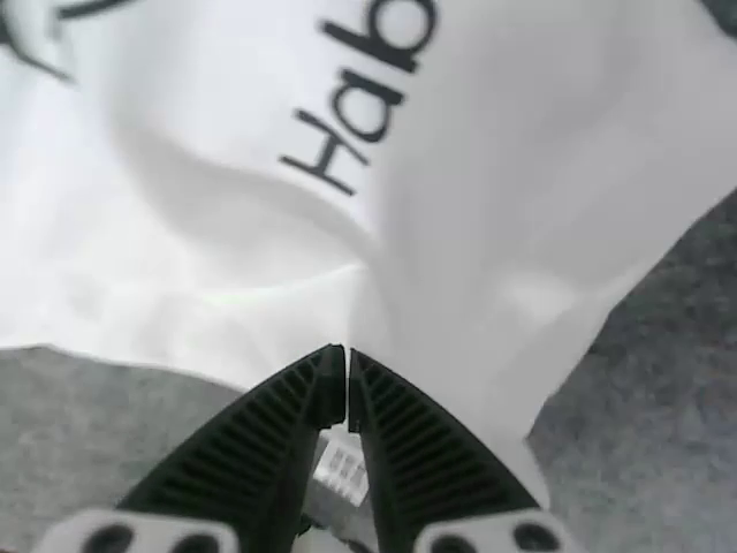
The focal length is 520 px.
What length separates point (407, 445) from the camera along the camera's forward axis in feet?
0.320

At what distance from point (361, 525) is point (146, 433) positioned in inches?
3.97

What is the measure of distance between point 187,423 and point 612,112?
0.581 feet

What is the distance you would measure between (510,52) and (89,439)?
21.6cm

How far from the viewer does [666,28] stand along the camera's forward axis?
0.319 ft

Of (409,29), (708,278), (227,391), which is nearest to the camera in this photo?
(409,29)

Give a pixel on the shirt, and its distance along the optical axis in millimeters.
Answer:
(232, 173), 133 millimeters

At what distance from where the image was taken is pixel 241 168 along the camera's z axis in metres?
0.131

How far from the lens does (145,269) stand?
0.157 meters

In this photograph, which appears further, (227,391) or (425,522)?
(227,391)

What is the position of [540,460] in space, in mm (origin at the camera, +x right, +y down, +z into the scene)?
(56, 63, 180)

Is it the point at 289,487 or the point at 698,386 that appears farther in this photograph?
the point at 698,386

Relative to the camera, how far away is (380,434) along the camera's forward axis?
0.329ft

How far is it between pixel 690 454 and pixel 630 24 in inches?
5.56

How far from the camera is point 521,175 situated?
0.120 metres

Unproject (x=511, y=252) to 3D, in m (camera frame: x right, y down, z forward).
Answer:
(0.033, -0.006, 0.127)

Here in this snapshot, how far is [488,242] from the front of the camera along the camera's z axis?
0.125m

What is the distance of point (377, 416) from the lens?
106 mm
